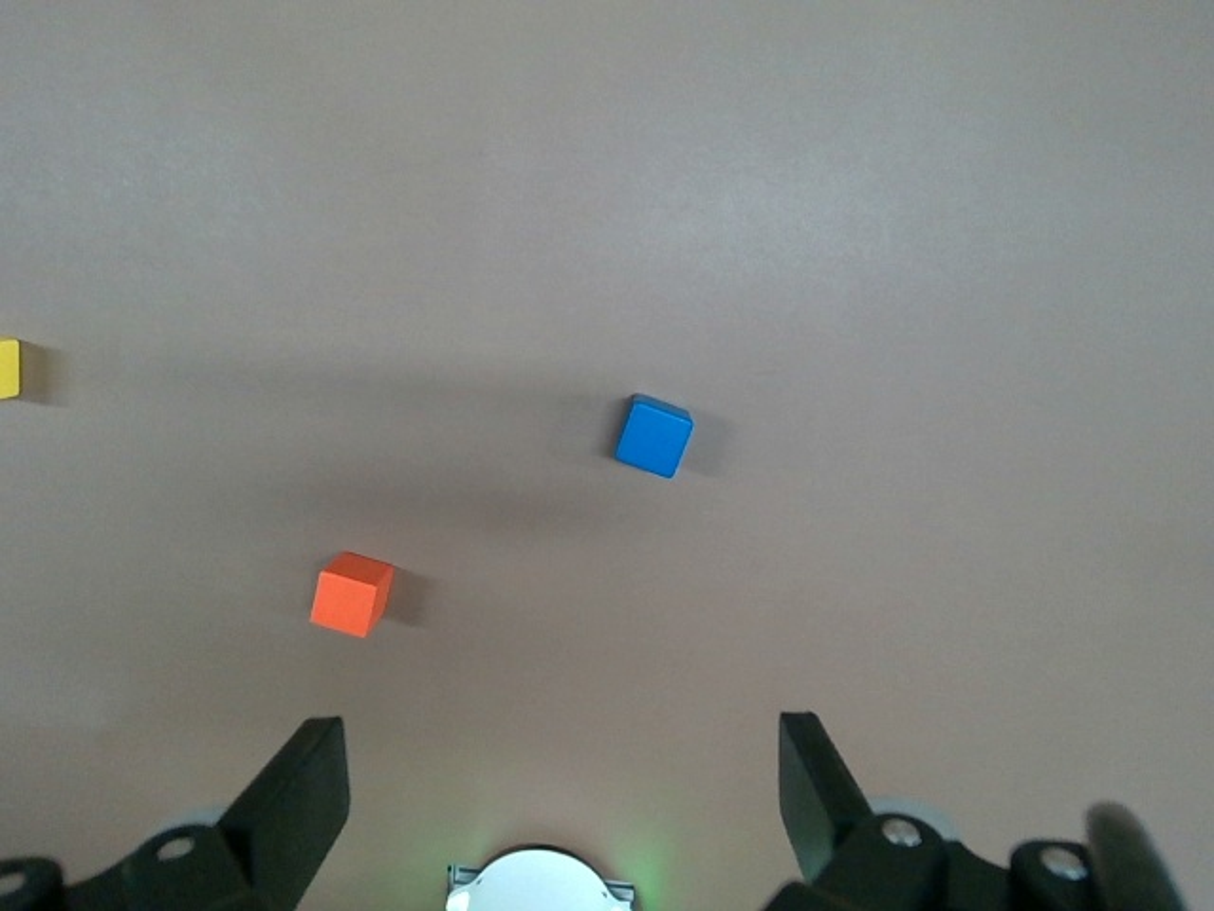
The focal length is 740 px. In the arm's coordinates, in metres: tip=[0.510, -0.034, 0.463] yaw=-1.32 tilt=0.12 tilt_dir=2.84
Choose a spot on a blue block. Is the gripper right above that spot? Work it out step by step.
Blue block: pixel (655, 435)
Where the gripper would land: (627, 416)
Error right in the picture ~ 0.022 m
Error up in the picture ~ -0.014 m
Picture right, in the arm's axes = (cos(yaw), sin(yaw)) = (cos(-1.32), sin(-1.32)) = (0.248, -0.969)
Picture up, in the arm's axes = (-sin(yaw), cos(yaw)) = (0.969, 0.248)
Move = error right * picture right + error up * picture up = 0.022 * (0.248, -0.969) + (-0.014) * (0.969, 0.248) = (-0.008, -0.025) m
New position = tip + move = (0.510, -0.034) + (-0.008, -0.025) = (0.502, -0.059) m
Length of the move = sqrt((-0.008)**2 + (-0.025)**2) = 0.026 m
Lined up (within 0.02 m)? 0.026 >= 0.02, so no
